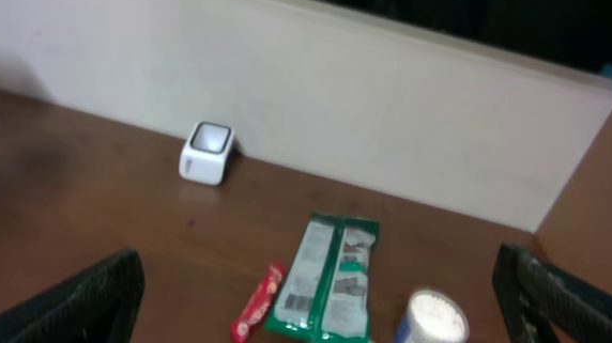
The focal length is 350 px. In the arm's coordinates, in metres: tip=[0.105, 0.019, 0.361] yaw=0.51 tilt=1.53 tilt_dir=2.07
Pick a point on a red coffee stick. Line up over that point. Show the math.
Red coffee stick: pixel (255, 311)
Where the gripper would land: below the image
Error right in the image ≈ -0.010 m
Error up in the image ≈ 0.257 m
Image right, in the arm's axes = (cos(yaw), sin(yaw)) = (cos(0.51), sin(0.51)) = (0.873, 0.488)
Image up, in the arm's axes = (-sin(yaw), cos(yaw)) = (-0.488, 0.873)
Move = error right × image right + error up × image up = -0.010 × (0.873, 0.488) + 0.257 × (-0.488, 0.873) = (-0.134, 0.219) m
Target = tip + move = (0.105, 0.019) + (-0.134, 0.219) = (-0.029, 0.238) m
Distance to move = √((-0.134)² + 0.219²) = 0.257 m
Lined up already (within 0.02 m)? 0.257 ≥ 0.02, so no
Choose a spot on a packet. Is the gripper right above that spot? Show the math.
Packet: pixel (319, 314)
Where the gripper would land: below the image
Error right in the image ≈ 0.077 m
Error up in the image ≈ 0.250 m
Image right, in the arm's axes = (cos(yaw), sin(yaw)) = (cos(0.51), sin(0.51)) = (0.873, 0.488)
Image up, in the arm's axes = (-sin(yaw), cos(yaw)) = (-0.488, 0.873)
Move = error right × image right + error up × image up = 0.077 × (0.873, 0.488) + 0.250 × (-0.488, 0.873) = (-0.055, 0.256) m
Target = tip + move = (0.105, 0.019) + (-0.055, 0.256) = (0.050, 0.275) m
Distance to move = √((-0.055)² + 0.256²) = 0.262 m
Lined up (within 0.02 m)? 0.262 ≥ 0.02, so no
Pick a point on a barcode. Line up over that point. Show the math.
Barcode: pixel (300, 303)
Where the gripper would land: below the image
Error right in the image ≈ 0.050 m
Error up in the image ≈ 0.267 m
Image right, in the arm's axes = (cos(yaw), sin(yaw)) = (cos(0.51), sin(0.51)) = (0.873, 0.488)
Image up, in the arm's axes = (-sin(yaw), cos(yaw)) = (-0.488, 0.873)
Move = error right × image right + error up × image up = 0.050 × (0.873, 0.488) + 0.267 × (-0.488, 0.873) = (-0.087, 0.257) m
Target = tip + move = (0.105, 0.019) + (-0.087, 0.257) = (0.018, 0.276) m
Distance to move = √((-0.087)² + 0.257²) = 0.271 m
Lined up already (within 0.02 m)? 0.271 ≥ 0.02, so no
